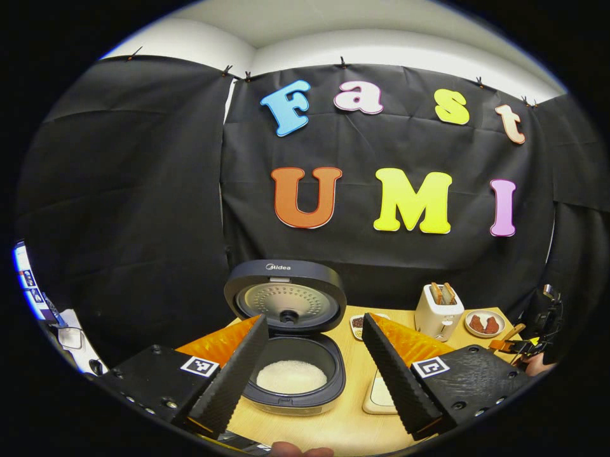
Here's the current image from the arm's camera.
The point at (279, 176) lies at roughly 34 in from the camera.
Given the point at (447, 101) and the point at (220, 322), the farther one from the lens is the point at (220, 322).
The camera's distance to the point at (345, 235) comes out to 32 in.
